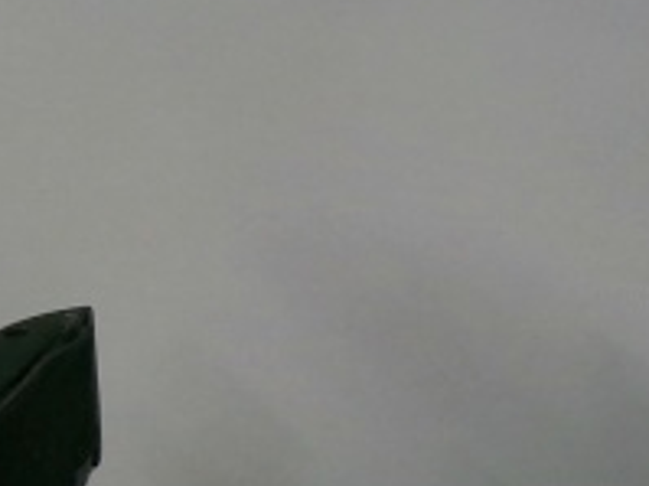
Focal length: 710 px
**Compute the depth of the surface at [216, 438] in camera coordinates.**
About 144 millimeters

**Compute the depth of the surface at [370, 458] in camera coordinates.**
About 137 millimeters

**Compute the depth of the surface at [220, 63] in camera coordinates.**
About 237 millimeters

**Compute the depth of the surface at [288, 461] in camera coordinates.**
About 139 millimeters

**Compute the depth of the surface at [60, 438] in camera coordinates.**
About 81 millimeters

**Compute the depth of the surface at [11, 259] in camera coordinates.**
About 189 millimeters

